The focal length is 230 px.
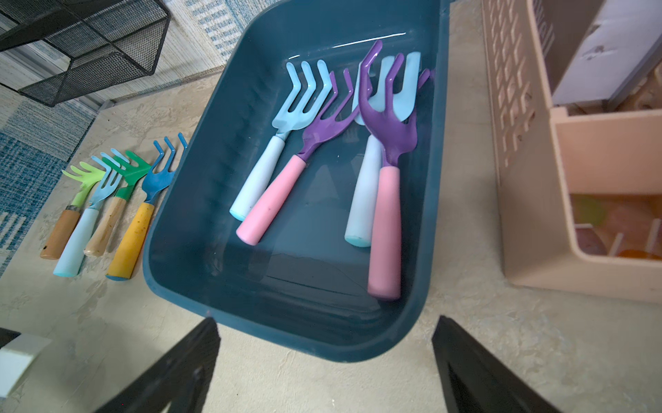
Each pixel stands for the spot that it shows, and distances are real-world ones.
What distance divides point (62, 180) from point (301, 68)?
0.593 meters

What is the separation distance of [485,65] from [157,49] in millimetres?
479

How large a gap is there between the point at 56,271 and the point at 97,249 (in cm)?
7.5

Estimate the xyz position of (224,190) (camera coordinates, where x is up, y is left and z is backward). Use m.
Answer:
(0.017, 0.125, -0.282)

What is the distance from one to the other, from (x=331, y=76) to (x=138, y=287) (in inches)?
14.36

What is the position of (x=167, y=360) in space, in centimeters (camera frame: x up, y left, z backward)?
(-4.5, 5.0, -7.2)

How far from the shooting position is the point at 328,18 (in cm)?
30.3

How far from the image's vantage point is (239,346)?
229 mm

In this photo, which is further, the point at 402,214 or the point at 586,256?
the point at 402,214

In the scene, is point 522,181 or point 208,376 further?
point 522,181

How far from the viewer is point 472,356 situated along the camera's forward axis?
0.075 metres

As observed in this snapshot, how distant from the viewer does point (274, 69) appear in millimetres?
346

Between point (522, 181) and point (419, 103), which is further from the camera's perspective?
point (419, 103)

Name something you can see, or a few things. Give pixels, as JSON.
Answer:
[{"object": "teal storage box", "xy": [287, 332]}]

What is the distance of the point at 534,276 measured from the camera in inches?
5.32

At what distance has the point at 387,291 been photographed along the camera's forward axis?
17.2cm

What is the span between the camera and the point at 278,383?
0.203m

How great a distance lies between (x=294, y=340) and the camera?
13.7 centimetres
